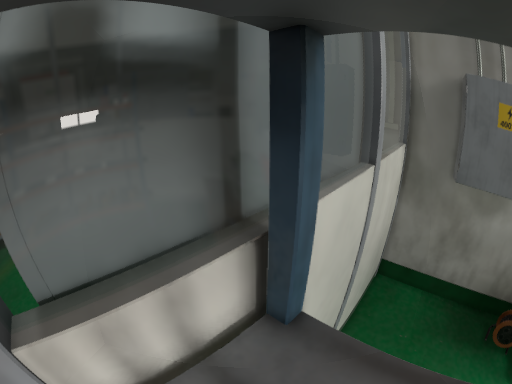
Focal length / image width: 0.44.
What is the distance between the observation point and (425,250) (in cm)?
131.2

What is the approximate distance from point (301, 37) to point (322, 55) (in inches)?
1.33

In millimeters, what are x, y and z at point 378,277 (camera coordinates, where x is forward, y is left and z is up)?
(1595, -1029, -718)

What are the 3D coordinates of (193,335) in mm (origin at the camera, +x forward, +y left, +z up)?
(226, 76, -174)

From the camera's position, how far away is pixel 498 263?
86.2cm

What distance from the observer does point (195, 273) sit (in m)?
0.209

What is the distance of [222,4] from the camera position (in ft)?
0.366

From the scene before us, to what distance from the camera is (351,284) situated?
0.822 metres

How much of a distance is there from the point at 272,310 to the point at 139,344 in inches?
7.08

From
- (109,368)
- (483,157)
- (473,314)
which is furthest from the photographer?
(473,314)

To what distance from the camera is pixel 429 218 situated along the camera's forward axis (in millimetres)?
1256

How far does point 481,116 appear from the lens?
73.2 cm

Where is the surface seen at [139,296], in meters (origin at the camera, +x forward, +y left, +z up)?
(0.169, 0.106, -0.095)

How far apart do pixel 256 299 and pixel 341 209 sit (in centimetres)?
27.8

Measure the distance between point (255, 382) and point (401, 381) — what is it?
0.579 ft

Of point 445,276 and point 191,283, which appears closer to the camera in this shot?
point 191,283

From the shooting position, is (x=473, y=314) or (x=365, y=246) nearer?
(x=365, y=246)

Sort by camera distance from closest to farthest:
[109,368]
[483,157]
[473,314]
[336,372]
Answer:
1. [109,368]
2. [336,372]
3. [483,157]
4. [473,314]

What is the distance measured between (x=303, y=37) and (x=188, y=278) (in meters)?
0.244

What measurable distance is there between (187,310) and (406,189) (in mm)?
1619

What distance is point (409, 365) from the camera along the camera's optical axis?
174 mm

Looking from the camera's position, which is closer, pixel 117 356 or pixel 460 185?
pixel 117 356

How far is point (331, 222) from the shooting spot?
44.3 centimetres
